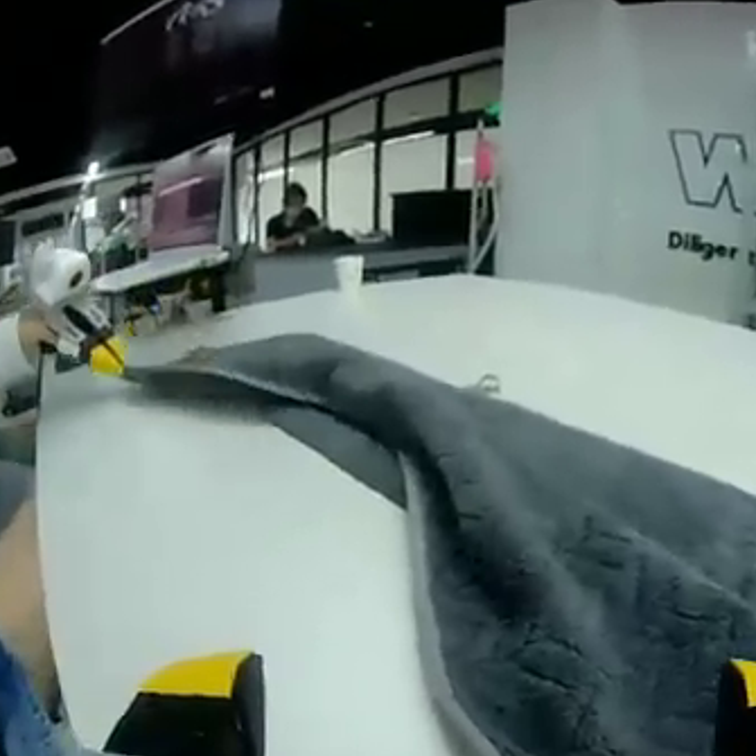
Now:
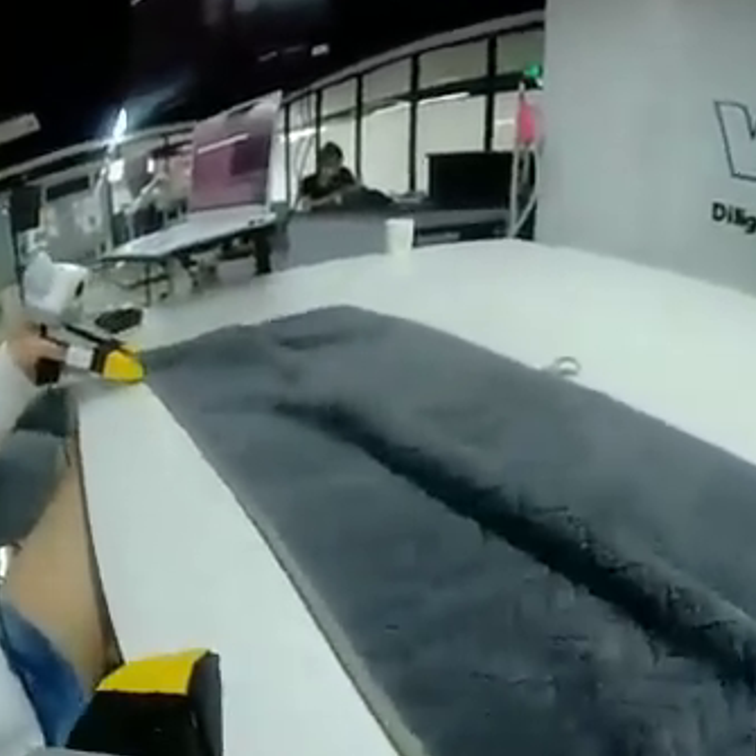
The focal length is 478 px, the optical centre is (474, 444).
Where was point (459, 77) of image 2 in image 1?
[422, 117]
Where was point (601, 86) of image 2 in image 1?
[557, 121]
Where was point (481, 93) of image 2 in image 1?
[444, 132]
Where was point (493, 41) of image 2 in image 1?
[455, 79]
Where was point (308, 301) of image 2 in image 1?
[266, 330]
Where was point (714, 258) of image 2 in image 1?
[671, 285]
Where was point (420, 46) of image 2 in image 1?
[386, 85]
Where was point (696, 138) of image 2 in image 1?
[651, 168]
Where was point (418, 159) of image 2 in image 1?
[382, 198]
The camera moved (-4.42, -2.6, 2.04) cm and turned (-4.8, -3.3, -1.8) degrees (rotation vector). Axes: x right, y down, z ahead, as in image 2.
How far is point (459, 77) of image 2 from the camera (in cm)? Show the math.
In image 1: (422, 117)
Lens distortion: too large to triangulate
Depth by eye ≈ 345.3 cm
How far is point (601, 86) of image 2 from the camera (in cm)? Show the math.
In image 1: (557, 121)
Lens distortion: too large to triangulate
Depth by eye ≈ 223.7 cm
